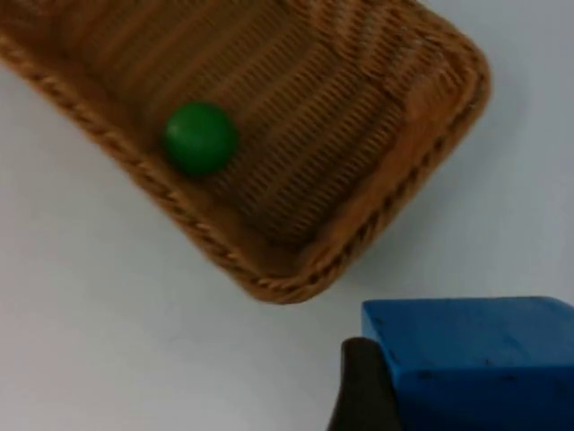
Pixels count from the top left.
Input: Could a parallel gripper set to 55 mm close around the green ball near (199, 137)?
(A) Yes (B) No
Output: A
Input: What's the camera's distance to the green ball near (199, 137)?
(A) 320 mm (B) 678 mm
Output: A
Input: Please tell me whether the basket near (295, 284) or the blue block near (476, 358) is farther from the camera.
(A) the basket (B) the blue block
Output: A
